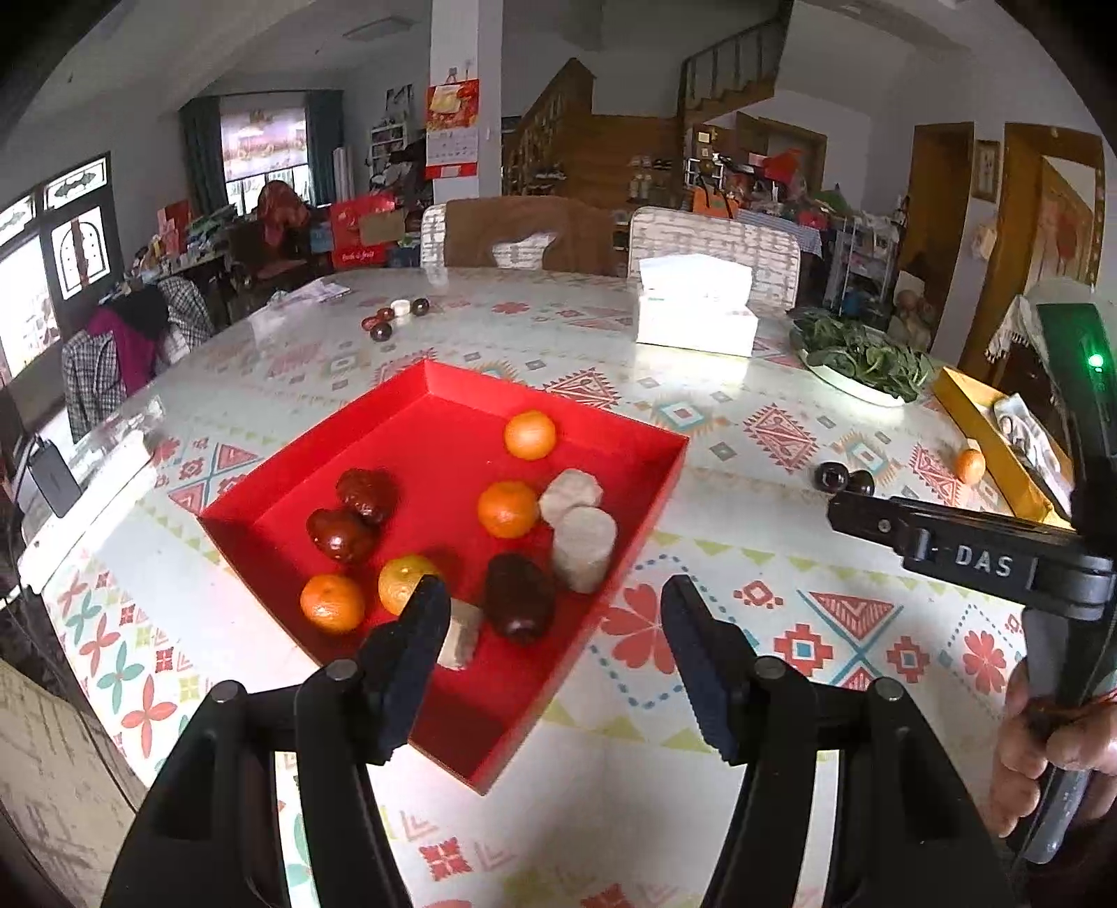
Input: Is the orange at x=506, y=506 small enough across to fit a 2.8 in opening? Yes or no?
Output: yes
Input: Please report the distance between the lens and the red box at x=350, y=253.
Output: around 229.4 cm
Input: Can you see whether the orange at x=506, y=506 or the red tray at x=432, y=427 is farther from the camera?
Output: the red tray
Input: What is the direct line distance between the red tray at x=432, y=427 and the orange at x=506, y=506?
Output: around 13.3 cm
